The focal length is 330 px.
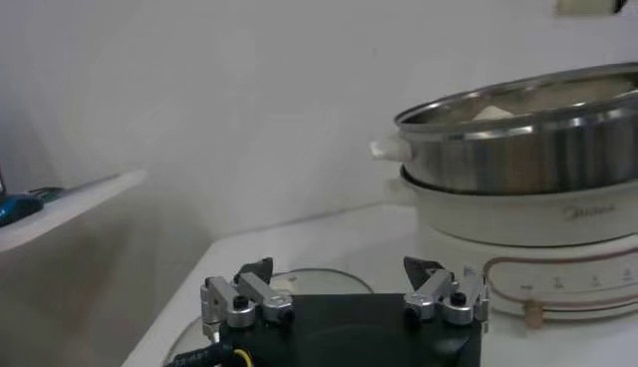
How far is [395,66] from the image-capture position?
2.249 ft

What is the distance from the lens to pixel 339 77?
693 mm

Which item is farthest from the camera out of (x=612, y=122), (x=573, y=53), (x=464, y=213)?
(x=573, y=53)

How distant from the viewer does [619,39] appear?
2.138 ft

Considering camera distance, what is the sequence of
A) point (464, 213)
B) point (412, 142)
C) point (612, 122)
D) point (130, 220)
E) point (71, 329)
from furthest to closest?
point (71, 329) > point (130, 220) > point (412, 142) > point (464, 213) > point (612, 122)

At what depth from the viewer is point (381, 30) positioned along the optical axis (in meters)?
0.666

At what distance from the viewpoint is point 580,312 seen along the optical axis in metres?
0.309

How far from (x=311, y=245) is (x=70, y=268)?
2.140ft

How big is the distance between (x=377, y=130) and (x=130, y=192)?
0.592m

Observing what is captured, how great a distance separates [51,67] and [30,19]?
9.4cm

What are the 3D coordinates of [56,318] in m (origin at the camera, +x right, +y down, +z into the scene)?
(-0.708, 0.351, 0.862)

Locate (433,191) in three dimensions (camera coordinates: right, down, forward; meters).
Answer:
(0.121, 0.006, 0.357)

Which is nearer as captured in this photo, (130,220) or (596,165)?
(596,165)

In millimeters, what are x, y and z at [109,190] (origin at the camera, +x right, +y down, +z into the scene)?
(-362, 7, 551)

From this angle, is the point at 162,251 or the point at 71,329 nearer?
the point at 162,251

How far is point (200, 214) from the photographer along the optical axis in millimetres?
780

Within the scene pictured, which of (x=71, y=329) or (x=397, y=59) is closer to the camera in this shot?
(x=397, y=59)

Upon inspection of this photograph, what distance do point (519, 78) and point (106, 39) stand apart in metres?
0.873

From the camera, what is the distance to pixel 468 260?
0.354 m

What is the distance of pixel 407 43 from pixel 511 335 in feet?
1.848

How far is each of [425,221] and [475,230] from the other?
79 millimetres

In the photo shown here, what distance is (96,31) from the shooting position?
67.4 centimetres

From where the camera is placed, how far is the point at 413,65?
0.684m
